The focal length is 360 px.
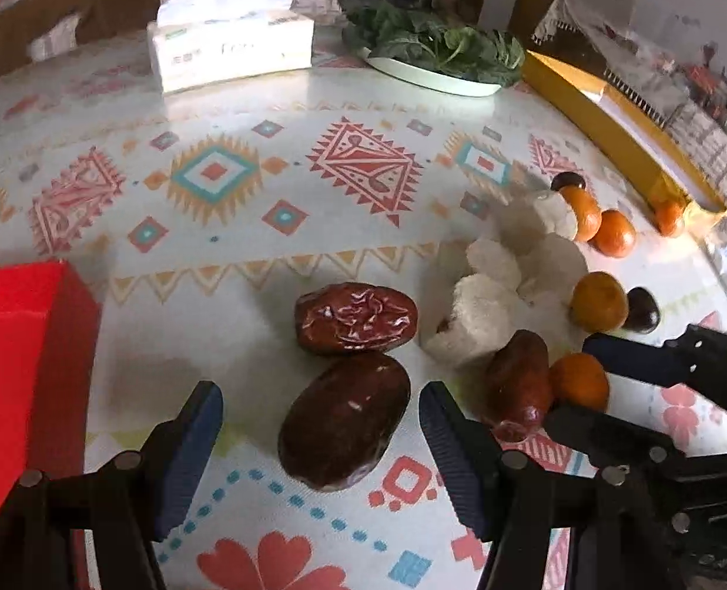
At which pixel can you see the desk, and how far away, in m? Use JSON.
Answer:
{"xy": [236, 91], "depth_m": 0.250}

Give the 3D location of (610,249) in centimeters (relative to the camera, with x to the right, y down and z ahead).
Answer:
(17.1, -3.0, 20.4)

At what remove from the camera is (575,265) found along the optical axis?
0.500 ft

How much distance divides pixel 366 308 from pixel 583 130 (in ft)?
1.341

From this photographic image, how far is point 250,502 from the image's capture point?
4.05 inches

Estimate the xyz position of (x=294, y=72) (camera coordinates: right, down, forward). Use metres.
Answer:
(-0.058, -0.207, 0.286)

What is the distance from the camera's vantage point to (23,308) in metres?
0.109

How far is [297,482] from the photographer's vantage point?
110mm

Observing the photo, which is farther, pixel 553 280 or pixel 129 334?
pixel 553 280

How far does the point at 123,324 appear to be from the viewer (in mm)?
128

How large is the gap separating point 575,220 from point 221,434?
0.204 m

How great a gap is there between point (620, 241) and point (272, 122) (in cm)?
25.3

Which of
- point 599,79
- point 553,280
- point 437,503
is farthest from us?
point 599,79

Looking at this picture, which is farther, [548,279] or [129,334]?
[548,279]

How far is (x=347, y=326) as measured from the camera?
0.401 feet

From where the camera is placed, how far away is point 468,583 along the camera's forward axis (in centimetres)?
9.7

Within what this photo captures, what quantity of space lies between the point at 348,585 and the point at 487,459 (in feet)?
0.224

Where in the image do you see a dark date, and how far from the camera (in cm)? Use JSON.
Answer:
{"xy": [345, 428], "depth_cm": 9.7}

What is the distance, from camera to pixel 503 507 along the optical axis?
0.065 m
